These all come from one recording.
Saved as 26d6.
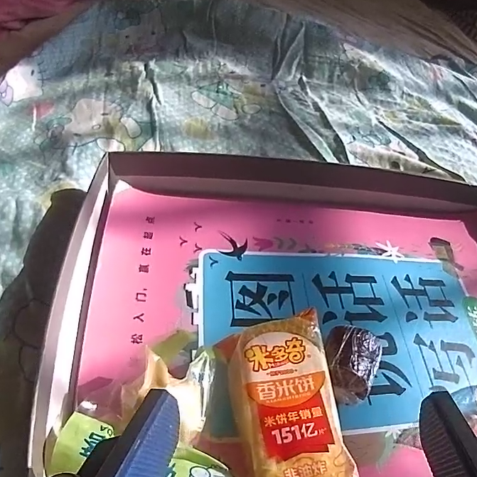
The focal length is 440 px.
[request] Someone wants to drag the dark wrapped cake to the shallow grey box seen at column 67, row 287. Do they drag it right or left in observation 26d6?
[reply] Left.
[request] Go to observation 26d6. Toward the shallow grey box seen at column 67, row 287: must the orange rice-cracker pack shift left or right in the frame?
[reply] Left.
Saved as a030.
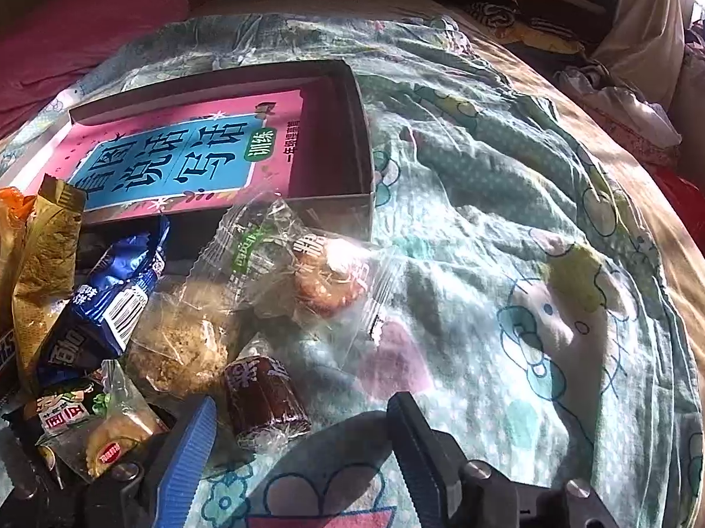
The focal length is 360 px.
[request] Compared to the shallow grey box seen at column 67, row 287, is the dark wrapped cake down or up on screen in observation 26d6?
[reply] Down.
